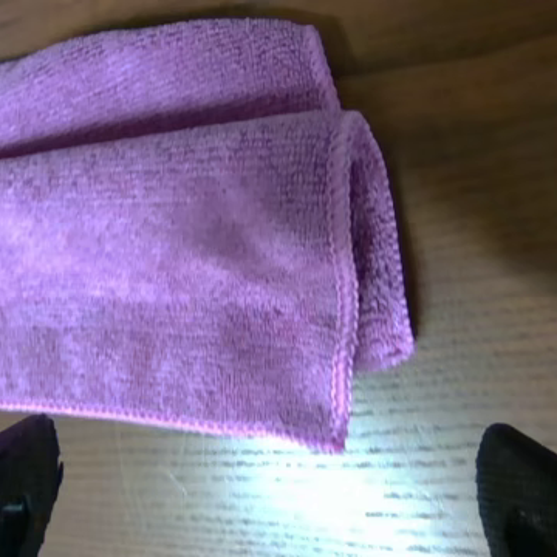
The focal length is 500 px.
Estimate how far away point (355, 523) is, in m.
0.156
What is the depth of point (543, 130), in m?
0.124
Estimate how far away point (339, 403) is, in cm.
12.8
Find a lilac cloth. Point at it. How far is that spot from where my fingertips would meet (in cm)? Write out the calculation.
Where the fingertips would meet: pixel (263, 460), depth ≈ 9.5 cm
Lilac cloth: pixel (140, 276), depth ≈ 14.6 cm
Ahead = object depth - fingertip depth = 14.6 - 9.5 = 5.1 cm
Right of the fingertips ≈ -3.6 cm
Down from the fingertips ≈ -3.5 cm
Straight-line distance = sqrt(ahead^2 + right^2 + down^2) = sqrt(5.1^2 + (-3.6)^2 + (-3.5)^2) = 7.2 cm
